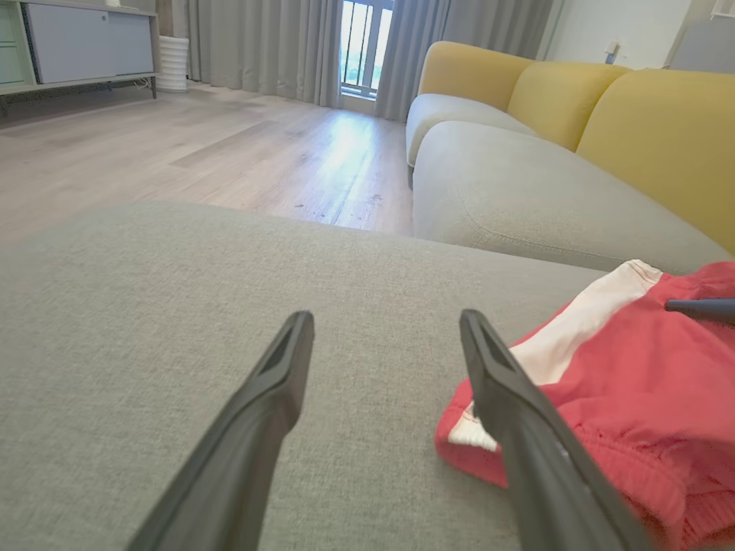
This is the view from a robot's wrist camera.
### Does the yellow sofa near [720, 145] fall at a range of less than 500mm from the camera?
no

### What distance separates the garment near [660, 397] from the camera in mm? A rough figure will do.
about 156mm

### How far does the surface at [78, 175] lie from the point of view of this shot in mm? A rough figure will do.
about 1301mm

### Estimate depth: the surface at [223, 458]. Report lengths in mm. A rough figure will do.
about 63mm

